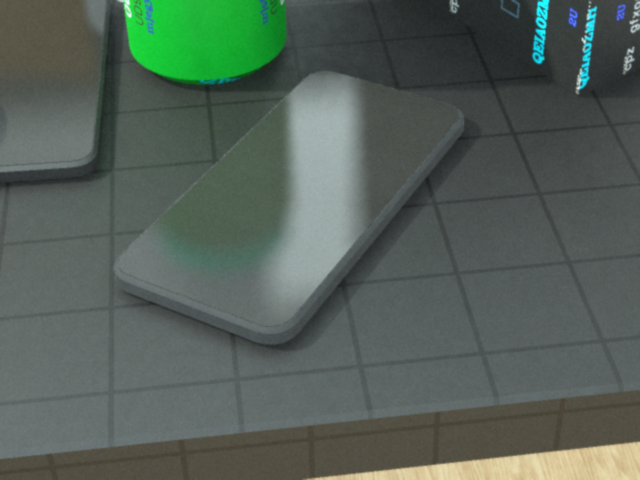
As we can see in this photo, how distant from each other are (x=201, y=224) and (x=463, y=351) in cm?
11.0

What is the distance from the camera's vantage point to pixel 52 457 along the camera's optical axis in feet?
1.288

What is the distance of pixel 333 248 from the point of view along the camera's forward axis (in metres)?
0.449

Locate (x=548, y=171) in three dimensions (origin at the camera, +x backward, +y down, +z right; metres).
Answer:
(-0.496, -0.027, 0.090)

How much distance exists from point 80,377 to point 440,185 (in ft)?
0.531

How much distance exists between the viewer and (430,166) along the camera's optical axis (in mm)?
493

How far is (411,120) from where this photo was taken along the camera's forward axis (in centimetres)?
51.1

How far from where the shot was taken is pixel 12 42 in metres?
0.565

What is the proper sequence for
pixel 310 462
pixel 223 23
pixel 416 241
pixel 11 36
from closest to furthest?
pixel 310 462 < pixel 416 241 < pixel 223 23 < pixel 11 36

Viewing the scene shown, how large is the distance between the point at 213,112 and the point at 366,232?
111 millimetres

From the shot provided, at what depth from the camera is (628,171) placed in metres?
0.494

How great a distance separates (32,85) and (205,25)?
3.15 inches

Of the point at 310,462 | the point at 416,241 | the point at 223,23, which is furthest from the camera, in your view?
the point at 223,23

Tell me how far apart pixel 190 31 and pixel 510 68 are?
0.466 feet

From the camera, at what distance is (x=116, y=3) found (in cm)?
60.8

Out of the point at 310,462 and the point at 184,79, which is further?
the point at 184,79

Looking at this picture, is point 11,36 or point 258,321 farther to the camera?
point 11,36

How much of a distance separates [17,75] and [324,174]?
153mm

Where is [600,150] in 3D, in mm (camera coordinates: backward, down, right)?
(-506, -36, 113)

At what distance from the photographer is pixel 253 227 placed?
1.507 ft

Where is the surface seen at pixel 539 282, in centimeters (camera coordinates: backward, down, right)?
(-44.5, 1.5, 7.8)

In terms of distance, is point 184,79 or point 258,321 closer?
point 258,321

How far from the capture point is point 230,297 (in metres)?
0.430
